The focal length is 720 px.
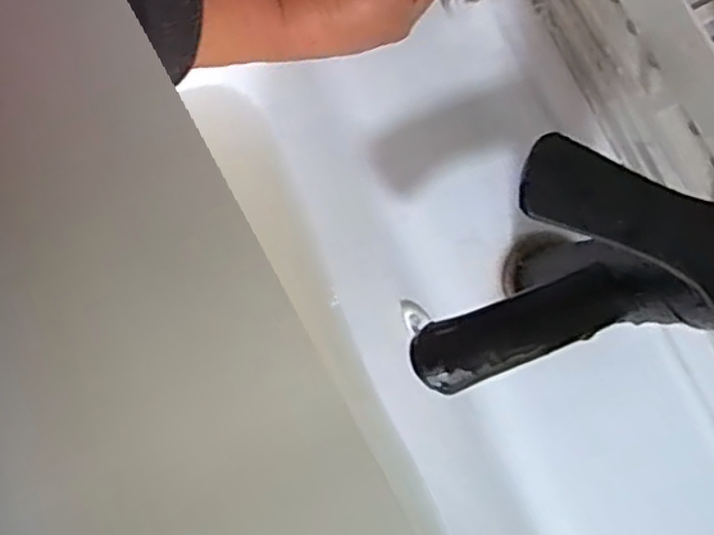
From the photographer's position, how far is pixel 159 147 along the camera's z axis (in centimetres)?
49.1

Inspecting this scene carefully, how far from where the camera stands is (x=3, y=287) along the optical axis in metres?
0.478

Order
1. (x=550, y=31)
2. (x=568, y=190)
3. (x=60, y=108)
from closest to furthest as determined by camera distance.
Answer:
1. (x=568, y=190)
2. (x=550, y=31)
3. (x=60, y=108)

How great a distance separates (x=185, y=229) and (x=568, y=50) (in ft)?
0.895

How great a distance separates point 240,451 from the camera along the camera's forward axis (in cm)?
50.0

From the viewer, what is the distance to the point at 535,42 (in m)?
0.416

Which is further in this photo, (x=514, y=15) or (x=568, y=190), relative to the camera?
(x=514, y=15)

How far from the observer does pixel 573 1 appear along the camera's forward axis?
0.388 metres

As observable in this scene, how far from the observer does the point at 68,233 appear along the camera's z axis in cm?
49.2

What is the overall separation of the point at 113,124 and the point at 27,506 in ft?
0.853

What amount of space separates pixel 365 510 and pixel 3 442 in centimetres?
24.2

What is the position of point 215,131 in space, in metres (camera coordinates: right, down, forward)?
(-0.098, -0.094, 0.488)

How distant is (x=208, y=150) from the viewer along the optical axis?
0.496 metres

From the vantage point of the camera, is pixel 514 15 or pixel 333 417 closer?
pixel 514 15

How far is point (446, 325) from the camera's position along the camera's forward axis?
0.308 m

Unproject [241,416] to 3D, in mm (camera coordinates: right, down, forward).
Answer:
(-81, 101, 505)

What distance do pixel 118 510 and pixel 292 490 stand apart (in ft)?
0.376

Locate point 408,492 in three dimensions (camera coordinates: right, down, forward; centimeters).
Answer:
(2.7, 13.7, 48.1)

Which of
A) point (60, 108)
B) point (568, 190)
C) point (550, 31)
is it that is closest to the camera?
point (568, 190)

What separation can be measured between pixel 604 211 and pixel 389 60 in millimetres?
243

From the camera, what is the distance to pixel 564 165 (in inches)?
9.71

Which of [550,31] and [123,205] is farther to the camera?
[123,205]

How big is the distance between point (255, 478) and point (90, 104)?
275 millimetres
